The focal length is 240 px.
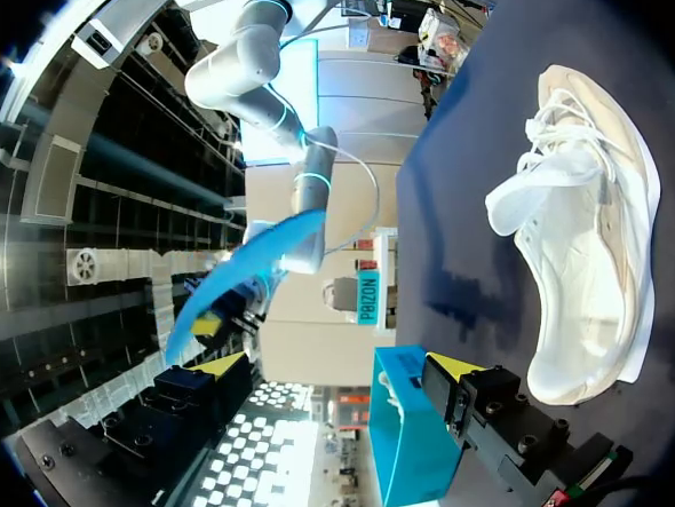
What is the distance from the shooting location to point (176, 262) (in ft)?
17.56

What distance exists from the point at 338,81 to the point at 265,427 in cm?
877.0

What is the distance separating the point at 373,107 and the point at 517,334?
2.51m

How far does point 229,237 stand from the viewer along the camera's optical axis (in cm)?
763.8

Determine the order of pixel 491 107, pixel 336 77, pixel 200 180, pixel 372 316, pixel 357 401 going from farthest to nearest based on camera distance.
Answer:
pixel 200 180 > pixel 357 401 > pixel 336 77 > pixel 372 316 > pixel 491 107

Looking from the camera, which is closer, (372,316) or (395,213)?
(372,316)

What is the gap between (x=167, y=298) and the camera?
4965mm

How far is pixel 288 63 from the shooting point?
1466 millimetres

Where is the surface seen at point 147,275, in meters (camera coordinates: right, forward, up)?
(-4.480, 4.383, -0.445)

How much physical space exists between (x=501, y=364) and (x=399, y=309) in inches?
25.76

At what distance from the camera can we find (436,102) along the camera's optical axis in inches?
80.97

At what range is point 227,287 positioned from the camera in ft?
0.75

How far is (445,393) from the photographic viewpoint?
7.3 cm

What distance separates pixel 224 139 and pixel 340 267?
6.93m

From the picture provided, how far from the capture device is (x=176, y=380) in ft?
0.20

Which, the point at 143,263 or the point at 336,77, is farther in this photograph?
the point at 143,263

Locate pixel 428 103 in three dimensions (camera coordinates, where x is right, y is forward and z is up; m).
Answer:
(0.971, 2.115, 1.629)

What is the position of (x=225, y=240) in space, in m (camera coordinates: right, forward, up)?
(-3.758, 7.560, 0.456)

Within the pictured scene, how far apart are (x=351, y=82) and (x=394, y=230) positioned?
1704 millimetres

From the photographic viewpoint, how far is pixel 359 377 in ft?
8.21

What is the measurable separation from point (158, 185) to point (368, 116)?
17.444ft

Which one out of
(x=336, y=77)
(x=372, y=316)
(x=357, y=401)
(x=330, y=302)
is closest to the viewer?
(x=372, y=316)

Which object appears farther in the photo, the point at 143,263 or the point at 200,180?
the point at 200,180
